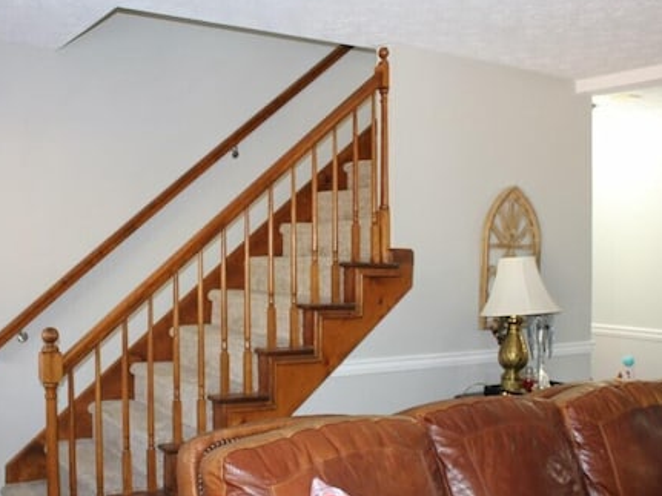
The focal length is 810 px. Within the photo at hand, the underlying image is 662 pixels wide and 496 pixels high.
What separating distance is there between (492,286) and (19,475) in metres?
2.61

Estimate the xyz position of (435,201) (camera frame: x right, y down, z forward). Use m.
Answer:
(0.52, -0.23, 4.08)

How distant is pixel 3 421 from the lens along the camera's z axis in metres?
3.93

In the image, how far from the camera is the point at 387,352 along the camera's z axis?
12.8 feet

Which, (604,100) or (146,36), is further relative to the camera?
(604,100)

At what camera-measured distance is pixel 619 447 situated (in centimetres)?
263

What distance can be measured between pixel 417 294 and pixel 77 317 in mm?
1750

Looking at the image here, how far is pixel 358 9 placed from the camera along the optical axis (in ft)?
11.1

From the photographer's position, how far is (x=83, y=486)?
346 cm

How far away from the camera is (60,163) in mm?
4076

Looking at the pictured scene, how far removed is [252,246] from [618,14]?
2.28 meters

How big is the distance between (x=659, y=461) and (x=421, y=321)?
1.50 metres

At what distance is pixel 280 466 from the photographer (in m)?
1.87

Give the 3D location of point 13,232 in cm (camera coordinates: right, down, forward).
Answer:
(-159, -8, 395)

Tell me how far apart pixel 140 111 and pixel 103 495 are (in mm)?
2086

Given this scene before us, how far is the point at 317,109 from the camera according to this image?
4.98 meters

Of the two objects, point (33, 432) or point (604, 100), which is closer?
point (33, 432)

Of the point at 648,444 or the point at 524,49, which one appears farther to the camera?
the point at 524,49

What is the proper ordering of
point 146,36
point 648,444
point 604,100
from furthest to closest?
point 604,100, point 146,36, point 648,444

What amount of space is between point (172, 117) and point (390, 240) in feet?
4.74

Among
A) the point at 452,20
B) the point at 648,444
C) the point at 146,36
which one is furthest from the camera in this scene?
the point at 146,36

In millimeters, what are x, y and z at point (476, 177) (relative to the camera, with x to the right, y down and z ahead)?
(752, -365, 4251)

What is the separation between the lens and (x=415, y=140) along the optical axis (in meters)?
4.00
